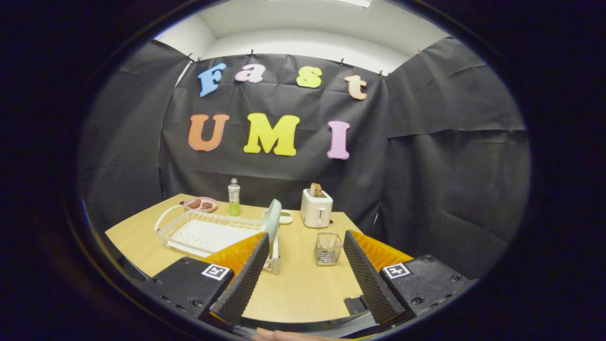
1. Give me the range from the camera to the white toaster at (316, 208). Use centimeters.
68 cm
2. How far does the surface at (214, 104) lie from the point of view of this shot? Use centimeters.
81 cm
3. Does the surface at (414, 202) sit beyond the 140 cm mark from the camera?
no
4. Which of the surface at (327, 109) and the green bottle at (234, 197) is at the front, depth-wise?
the green bottle at (234, 197)
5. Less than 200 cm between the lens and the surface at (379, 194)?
yes
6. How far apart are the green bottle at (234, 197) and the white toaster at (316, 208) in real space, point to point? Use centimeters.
41 cm
